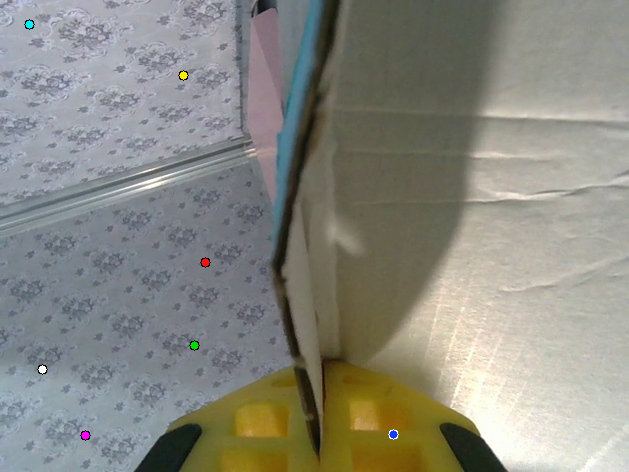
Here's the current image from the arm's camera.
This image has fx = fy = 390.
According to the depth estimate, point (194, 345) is 64.4 cm from the camera.
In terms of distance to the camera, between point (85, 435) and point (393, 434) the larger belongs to point (85, 435).
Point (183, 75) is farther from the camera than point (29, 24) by 14.5 cm.
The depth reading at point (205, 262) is 68.7 cm.
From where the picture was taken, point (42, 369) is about 59.9 cm away.
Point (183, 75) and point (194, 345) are 42.3 cm apart.
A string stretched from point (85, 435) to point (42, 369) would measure 12.5 cm.
